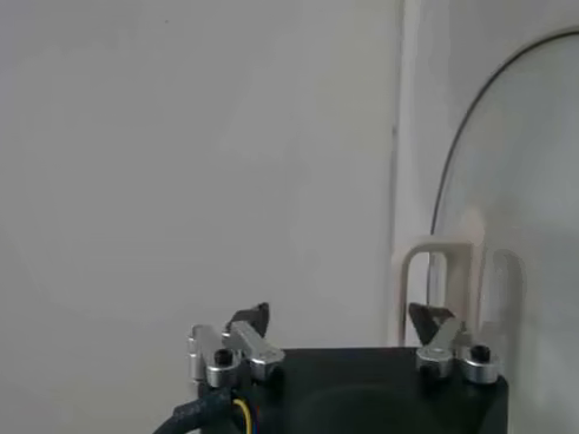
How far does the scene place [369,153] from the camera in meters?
0.54

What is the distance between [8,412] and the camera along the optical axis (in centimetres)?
59.5

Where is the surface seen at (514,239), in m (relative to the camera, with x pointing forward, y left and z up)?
(0.213, -0.130, -0.013)

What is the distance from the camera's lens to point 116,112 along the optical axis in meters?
0.55

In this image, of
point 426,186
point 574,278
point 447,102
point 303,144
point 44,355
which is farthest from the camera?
point 44,355

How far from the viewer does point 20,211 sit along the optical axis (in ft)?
1.85

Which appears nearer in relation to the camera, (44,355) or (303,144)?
(303,144)

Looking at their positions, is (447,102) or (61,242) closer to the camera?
(447,102)

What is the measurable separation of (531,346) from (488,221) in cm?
8.4

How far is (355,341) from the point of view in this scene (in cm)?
57.1

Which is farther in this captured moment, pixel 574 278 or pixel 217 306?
pixel 217 306

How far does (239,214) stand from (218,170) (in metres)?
0.07

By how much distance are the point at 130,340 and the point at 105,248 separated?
0.455ft

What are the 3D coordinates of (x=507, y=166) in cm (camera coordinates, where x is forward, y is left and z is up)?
(22.2, -13.1, 3.0)

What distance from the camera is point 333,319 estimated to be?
0.57 meters

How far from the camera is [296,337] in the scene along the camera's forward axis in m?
0.57

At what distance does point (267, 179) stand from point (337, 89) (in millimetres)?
159

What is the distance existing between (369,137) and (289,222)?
0.16 meters

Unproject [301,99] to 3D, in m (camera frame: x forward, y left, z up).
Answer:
(0.536, -0.017, 0.161)

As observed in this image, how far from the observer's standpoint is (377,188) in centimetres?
54.5

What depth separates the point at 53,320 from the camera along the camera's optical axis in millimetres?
579

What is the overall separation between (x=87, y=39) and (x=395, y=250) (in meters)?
0.50

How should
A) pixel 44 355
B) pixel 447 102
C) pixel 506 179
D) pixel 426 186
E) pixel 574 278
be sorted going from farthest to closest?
pixel 44 355, pixel 426 186, pixel 447 102, pixel 506 179, pixel 574 278
